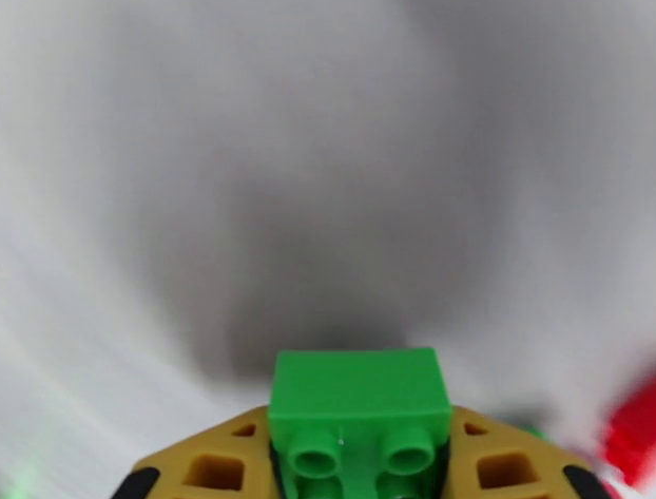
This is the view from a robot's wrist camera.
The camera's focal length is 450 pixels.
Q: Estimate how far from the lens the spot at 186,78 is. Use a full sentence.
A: Relative to the camera, the spot at 186,78 sits at a depth of 3 in.
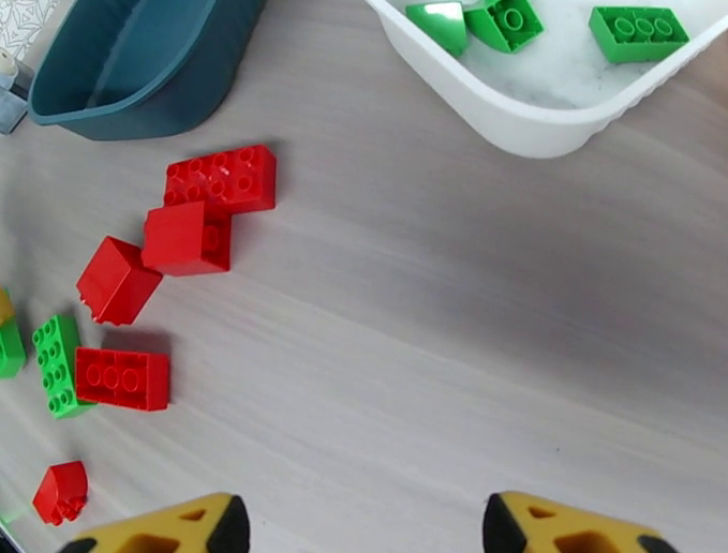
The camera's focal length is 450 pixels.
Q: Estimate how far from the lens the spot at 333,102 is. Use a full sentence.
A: Relative to the camera, the spot at 333,102 sits at a depth of 10 in.
